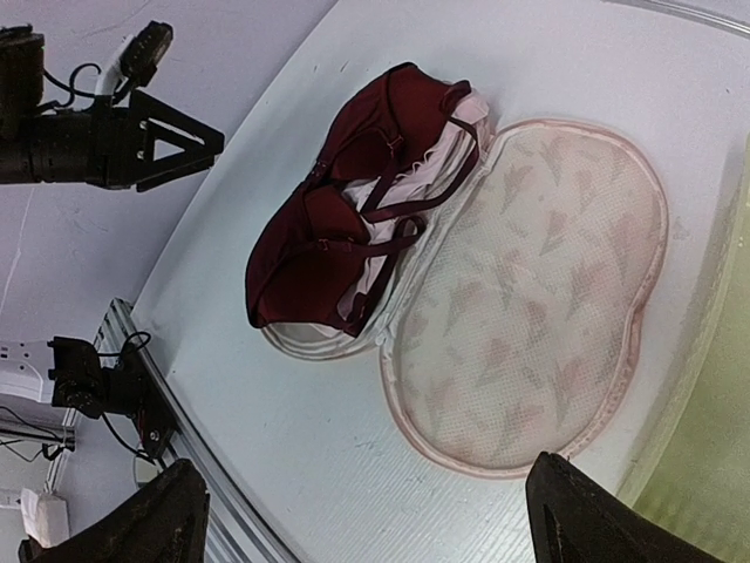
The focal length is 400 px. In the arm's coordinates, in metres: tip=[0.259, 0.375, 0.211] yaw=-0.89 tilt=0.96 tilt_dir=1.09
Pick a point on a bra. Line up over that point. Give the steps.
Bra: at (313, 249)
Where the gripper would land: (514, 449)
Gap right in the image ≈ -0.155 m
Gap up in the image ≈ 0.186 m
Image right, in the arm's axes = (cos(yaw), sin(yaw)) = (cos(-0.89), sin(-0.89)) = (0.629, -0.777)
Image up, in the arm's axes = (-sin(yaw), cos(yaw)) = (0.777, 0.629)
Move = gap right × image right + gap up × image up = -0.155 × (0.629, -0.777) + 0.186 × (0.777, 0.629) = (0.047, 0.237) m
Target = tip + move = (0.259, 0.375) + (0.047, 0.237) = (0.306, 0.612) m
Distance to move = √(0.047² + 0.237²) = 0.242 m
Lined up before moving (within 0.02 m)? 0.242 ≥ 0.02, so no
